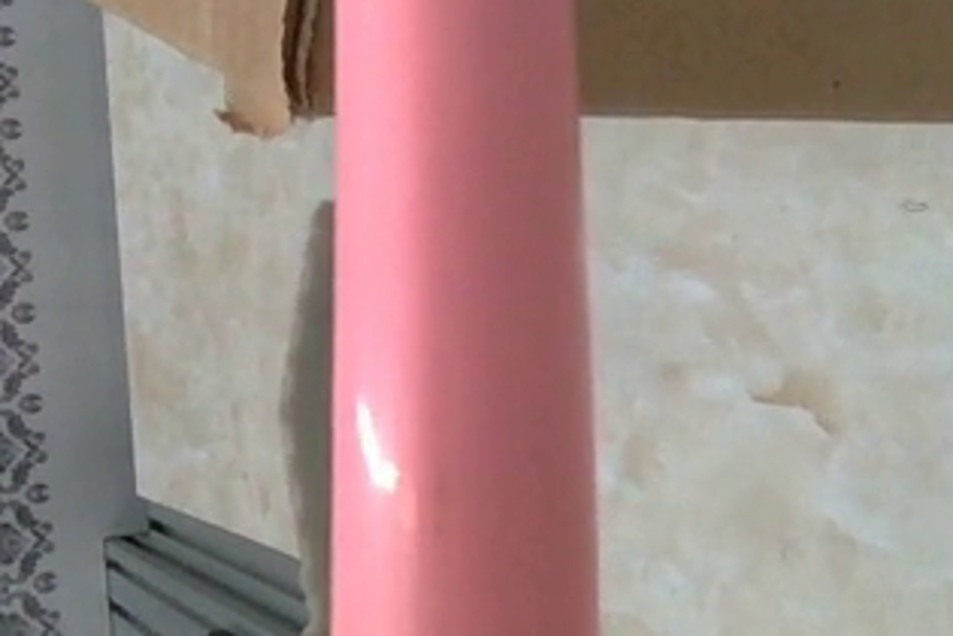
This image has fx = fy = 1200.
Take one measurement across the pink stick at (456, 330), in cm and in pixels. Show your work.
Physical size ≈ 1.3 cm
Opposite edges: (337, 330), (585, 330)
Size in pixels = 585 − 337 = 248 px
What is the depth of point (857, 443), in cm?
25.9
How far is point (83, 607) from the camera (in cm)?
79.7
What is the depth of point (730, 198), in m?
0.286
